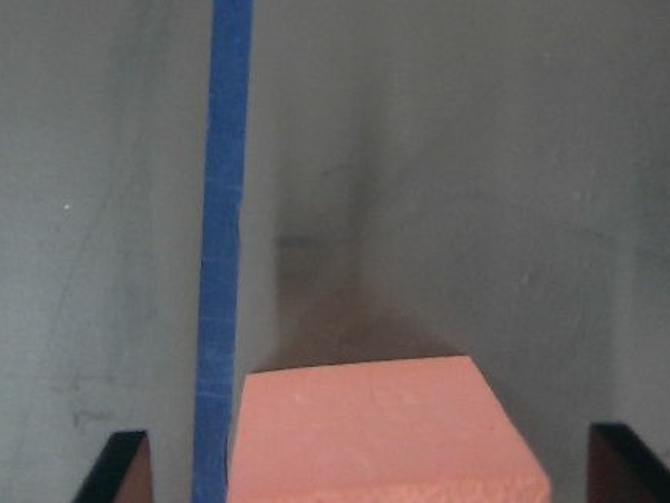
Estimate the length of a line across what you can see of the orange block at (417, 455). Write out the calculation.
True size ≈ 6.0 cm
Edges: (232, 455), (533, 455)
Size in pixels = 533 - 232 = 301 px
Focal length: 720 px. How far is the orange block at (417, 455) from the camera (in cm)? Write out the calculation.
Depth = focal length · true size / size in pixels = 720 · 6.0 / 301 = 14.4 cm
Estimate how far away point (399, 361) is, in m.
0.190
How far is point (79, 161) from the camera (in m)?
0.181
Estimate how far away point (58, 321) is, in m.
0.187
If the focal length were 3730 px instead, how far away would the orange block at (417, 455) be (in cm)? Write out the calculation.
Depth = focal length · true size / size in pixels = 3730 · 6.0 / 301 = 74.4 cm
